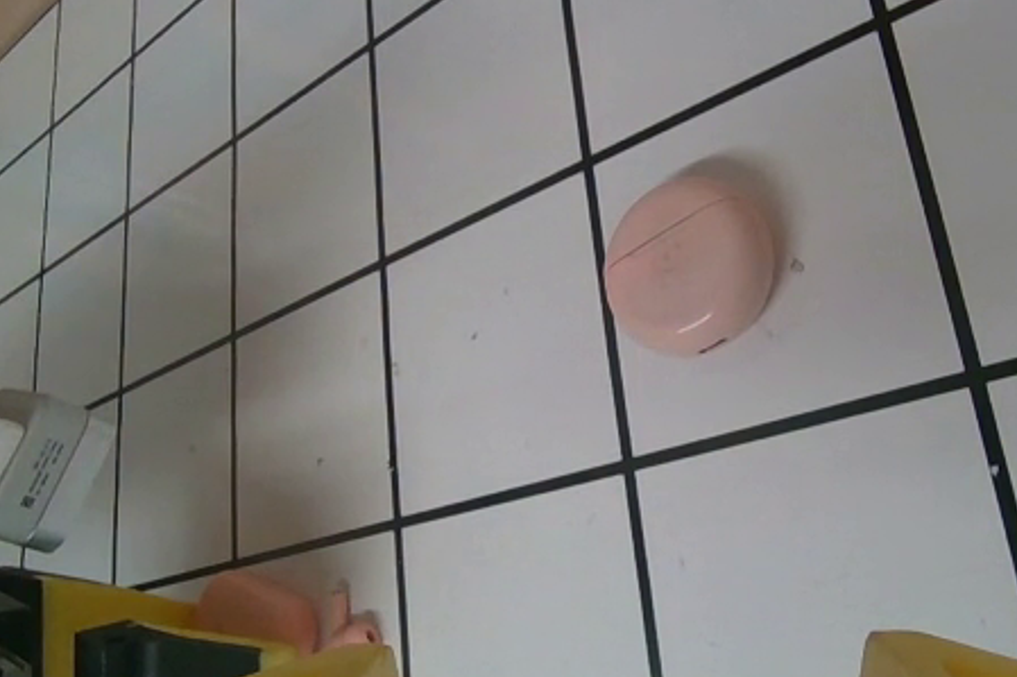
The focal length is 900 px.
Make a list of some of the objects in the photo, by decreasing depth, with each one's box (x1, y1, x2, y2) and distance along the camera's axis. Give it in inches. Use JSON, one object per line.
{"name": "pink plastic object", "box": [195, 571, 319, 654], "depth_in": 13.1}
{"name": "pink plastic object", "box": [605, 177, 775, 355], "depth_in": 9.4}

